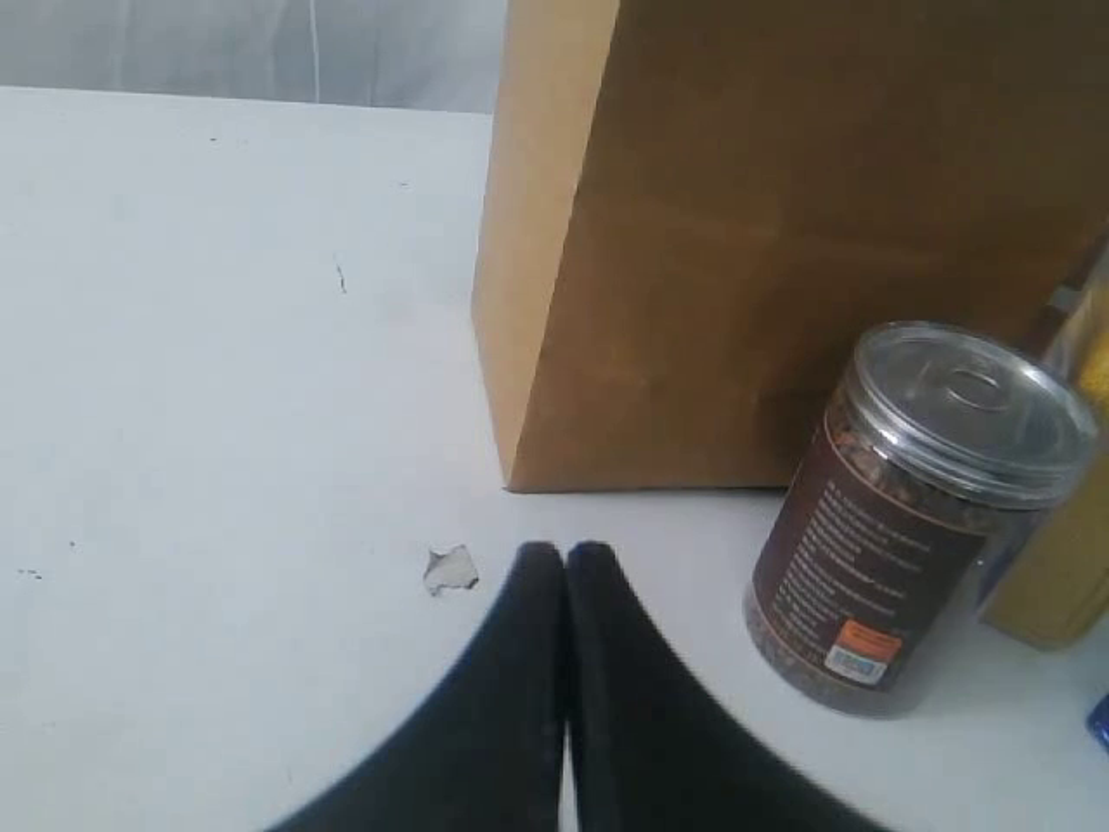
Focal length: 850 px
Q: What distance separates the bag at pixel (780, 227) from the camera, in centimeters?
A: Approx. 29 centimeters
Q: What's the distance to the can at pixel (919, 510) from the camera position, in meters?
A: Approx. 0.25 meters
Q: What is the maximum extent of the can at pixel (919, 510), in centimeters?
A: Approx. 14 centimeters
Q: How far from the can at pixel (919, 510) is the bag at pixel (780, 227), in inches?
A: Approx. 4 inches
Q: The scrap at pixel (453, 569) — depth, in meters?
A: Approx. 0.33 meters
